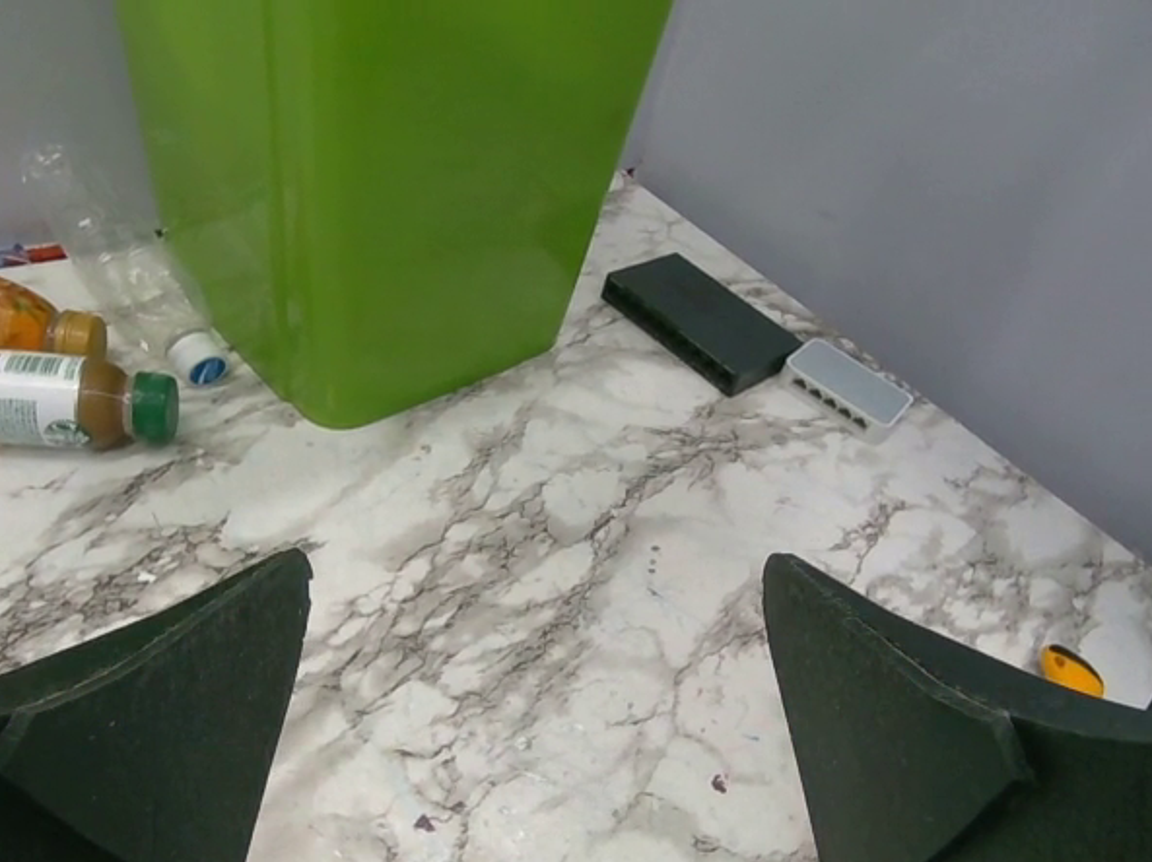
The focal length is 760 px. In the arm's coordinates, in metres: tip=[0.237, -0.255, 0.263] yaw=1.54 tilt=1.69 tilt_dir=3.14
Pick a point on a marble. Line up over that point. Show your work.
Marble: at (535, 736)
Spot straight below the gripper: below the picture
Offset right in the picture: about 0.048 m
Offset up in the picture: about 0.099 m
Picture right, in the arm's axes = (cos(yaw), sin(yaw)) = (cos(1.54), sin(1.54)) = (0.031, 1.000)
Picture up, in the arm's axes = (-sin(yaw), cos(yaw)) = (-1.000, 0.031)
Move = offset right * picture right + offset up * picture up = 0.048 * (0.031, 1.000) + 0.099 * (-1.000, 0.031) = (-0.098, 0.051) m
Target = tip + move = (0.237, -0.255) + (-0.098, 0.051) = (0.139, -0.204) m
Length of the move = sqrt((-0.098)^2 + 0.051^2) = 0.110 m
Already lined up (within 0.02 m)? 0.110 >= 0.02, so no
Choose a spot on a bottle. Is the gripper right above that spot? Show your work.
Bottle: at (4, 397)
Spot straight below the gripper: below the picture
Offset right in the picture: about -0.257 m
Offset up in the picture: about 0.229 m
Picture right, in the arm's axes = (cos(yaw), sin(yaw)) = (cos(1.54), sin(1.54)) = (0.031, 1.000)
Picture up, in the arm's axes = (-sin(yaw), cos(yaw)) = (-1.000, 0.031)
Move = offset right * picture right + offset up * picture up = -0.257 * (0.031, 1.000) + 0.229 * (-1.000, 0.031) = (-0.237, -0.250) m
Target = tip + move = (0.237, -0.255) + (-0.237, -0.250) = (0.000, -0.505) m
Length of the move = sqrt((-0.237)^2 + (-0.250)^2) = 0.344 m
Lined up (within 0.02 m)? 0.344 >= 0.02, so no
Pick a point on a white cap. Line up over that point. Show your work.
White cap: at (199, 360)
Spot straight below the gripper: below the picture
Offset right in the picture: about -0.186 m
Offset up in the picture: about 0.310 m
Picture right, in the arm's axes = (cos(yaw), sin(yaw)) = (cos(1.54), sin(1.54)) = (0.031, 1.000)
Picture up, in the arm's axes = (-sin(yaw), cos(yaw)) = (-1.000, 0.031)
Move = offset right * picture right + offset up * picture up = -0.186 * (0.031, 1.000) + 0.310 * (-1.000, 0.031) = (-0.316, -0.176) m
Target = tip + move = (0.237, -0.255) + (-0.316, -0.176) = (-0.079, -0.431) m
Length of the move = sqrt((-0.316)^2 + (-0.176)^2) = 0.362 m
Already lined up (within 0.02 m)? 0.362 >= 0.02, so no
